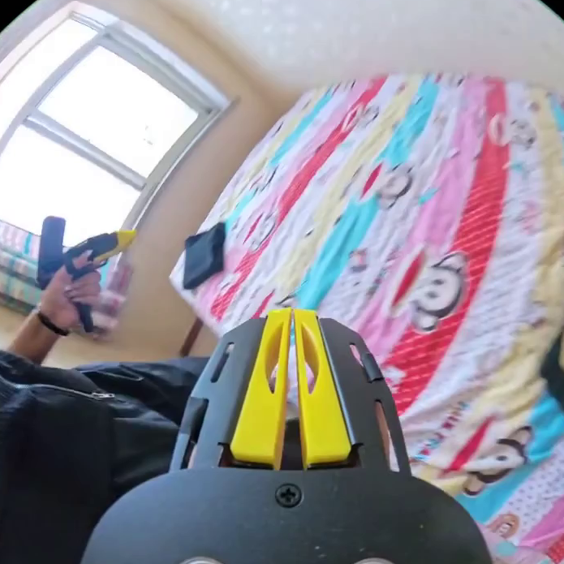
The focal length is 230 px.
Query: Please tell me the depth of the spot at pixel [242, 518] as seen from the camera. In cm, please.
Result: It's roughly 3.1 centimetres from the lens.
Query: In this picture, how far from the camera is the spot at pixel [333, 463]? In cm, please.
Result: The spot at pixel [333, 463] sits about 5.0 centimetres away.
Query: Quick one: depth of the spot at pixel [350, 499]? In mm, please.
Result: Estimated at 34 millimetres.
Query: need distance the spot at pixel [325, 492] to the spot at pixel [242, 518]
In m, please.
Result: About 0.020 metres, straight-line.
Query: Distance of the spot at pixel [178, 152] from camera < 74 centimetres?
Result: no
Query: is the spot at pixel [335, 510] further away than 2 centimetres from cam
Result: yes
